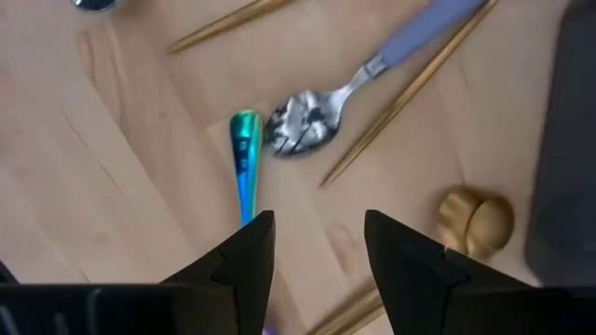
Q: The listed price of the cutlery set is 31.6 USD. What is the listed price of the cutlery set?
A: The listed price of the cutlery set is 31.6 USD.
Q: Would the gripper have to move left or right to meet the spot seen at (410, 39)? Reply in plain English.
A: Aligning the TCP with the spot seen at (410, 39) requires a shift to the right.
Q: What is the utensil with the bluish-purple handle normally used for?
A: Eating or stirring food
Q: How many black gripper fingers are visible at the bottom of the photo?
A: Two black gripper fingers are visible.
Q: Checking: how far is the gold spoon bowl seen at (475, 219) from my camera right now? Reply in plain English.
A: The z-distance from the camera to the gold spoon bowl seen at (475, 219) is 178 mm.
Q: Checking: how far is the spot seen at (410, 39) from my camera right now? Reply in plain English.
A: Relative to the camera, the spot seen at (410, 39) sits at a depth of 153 mm.
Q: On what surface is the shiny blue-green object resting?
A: The shiny blue-green object is resting on a light wooden surface.
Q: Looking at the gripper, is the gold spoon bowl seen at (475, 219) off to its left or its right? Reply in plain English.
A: Measured against the claw, the gold spoon bowl seen at (475, 219) lies right.
